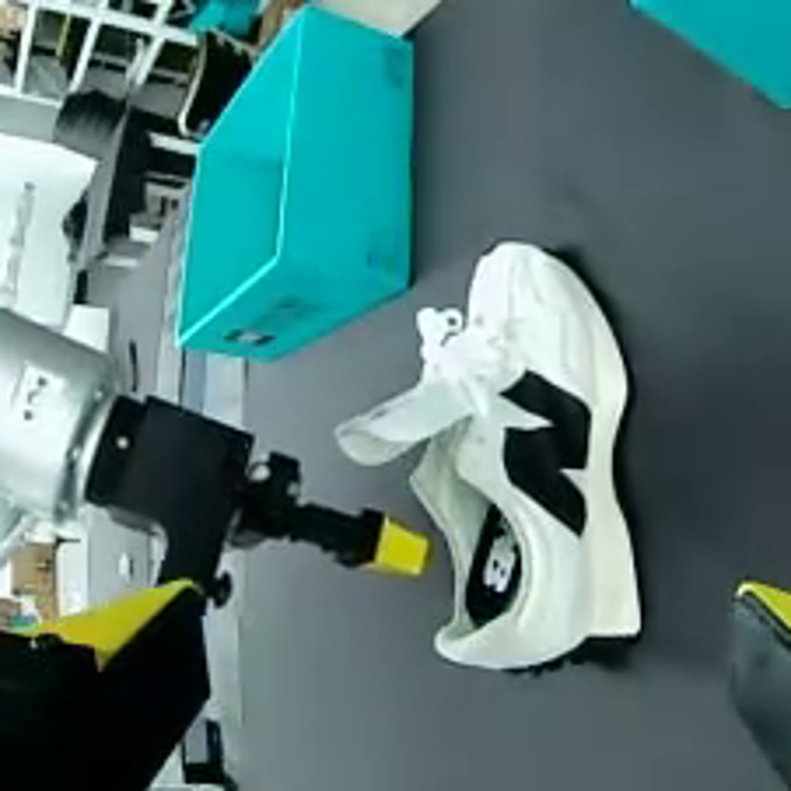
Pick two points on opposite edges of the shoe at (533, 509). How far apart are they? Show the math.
Physical span ≈ 23.5 cm
Endpoints: (440, 313), (594, 638)
Span in pixels = √((594 − 440)² + (638 − 313)²) = 360 px
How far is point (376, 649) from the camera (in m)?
0.68
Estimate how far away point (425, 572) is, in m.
0.63
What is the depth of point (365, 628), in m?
0.70
